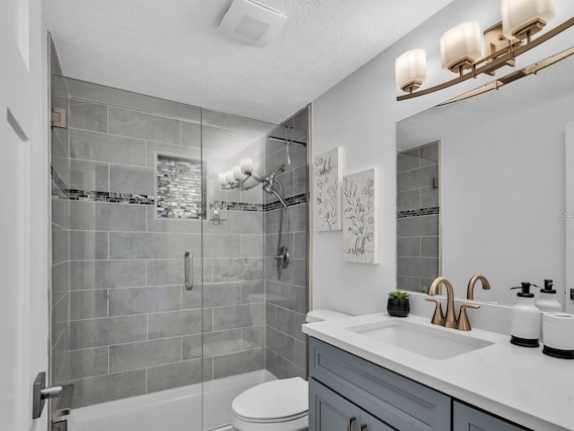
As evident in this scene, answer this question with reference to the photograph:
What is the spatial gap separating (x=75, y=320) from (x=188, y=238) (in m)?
0.87

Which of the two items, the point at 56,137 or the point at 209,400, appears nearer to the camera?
the point at 56,137

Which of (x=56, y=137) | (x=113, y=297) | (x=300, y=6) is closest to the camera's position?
(x=300, y=6)

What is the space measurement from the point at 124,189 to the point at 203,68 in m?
0.98

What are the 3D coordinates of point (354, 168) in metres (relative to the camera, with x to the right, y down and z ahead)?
(0.43, -0.30, 2.25)

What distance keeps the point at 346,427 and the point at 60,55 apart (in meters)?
2.44

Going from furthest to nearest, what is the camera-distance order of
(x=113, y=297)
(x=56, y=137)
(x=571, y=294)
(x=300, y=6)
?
(x=113, y=297)
(x=56, y=137)
(x=300, y=6)
(x=571, y=294)

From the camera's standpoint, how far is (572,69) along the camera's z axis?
1257 millimetres

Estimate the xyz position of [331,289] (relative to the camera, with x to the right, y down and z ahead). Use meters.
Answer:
(0.31, 0.51, 2.46)

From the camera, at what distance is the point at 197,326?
2.56m

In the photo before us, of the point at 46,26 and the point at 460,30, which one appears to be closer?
the point at 460,30

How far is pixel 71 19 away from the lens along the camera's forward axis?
1732mm

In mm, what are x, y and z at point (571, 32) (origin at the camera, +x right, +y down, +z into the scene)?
(1019, -654, 1262)

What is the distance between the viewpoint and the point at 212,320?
2.59 metres

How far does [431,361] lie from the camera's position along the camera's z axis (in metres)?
1.12

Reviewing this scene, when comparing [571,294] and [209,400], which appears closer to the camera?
[571,294]

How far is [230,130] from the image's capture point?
103 inches

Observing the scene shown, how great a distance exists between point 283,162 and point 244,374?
1.65m

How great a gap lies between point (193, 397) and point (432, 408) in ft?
6.45

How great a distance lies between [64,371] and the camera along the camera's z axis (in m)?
2.13

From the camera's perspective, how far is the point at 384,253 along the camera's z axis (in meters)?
2.00

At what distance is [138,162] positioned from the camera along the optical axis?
247 centimetres

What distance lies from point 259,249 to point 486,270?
160 centimetres
